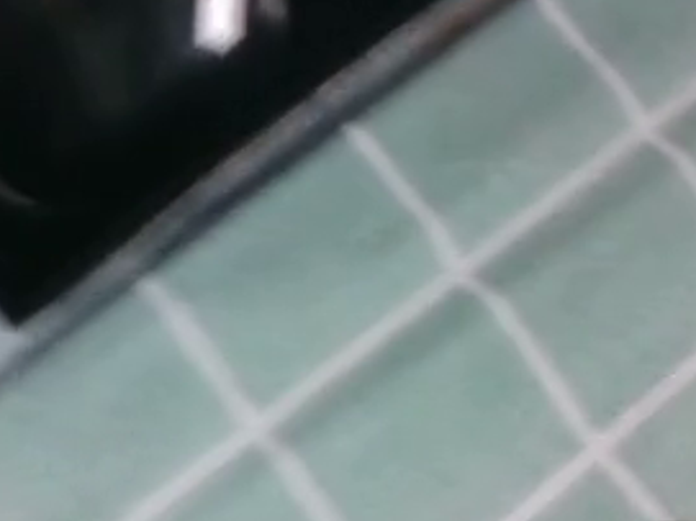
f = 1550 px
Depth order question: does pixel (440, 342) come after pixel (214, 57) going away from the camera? Yes.
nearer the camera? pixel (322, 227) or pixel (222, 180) For pixel (322, 227) versus pixel (222, 180), closer to the camera is pixel (222, 180).
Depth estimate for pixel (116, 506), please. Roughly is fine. The camera is separated from pixel (116, 506) by 9 inches.
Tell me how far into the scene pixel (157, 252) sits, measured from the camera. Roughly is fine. The range from the camera to pixel (157, 252) is 10 inches.
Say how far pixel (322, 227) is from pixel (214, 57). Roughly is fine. The Euclidean distance from pixel (322, 227) to pixel (214, 57) measures 2 inches.
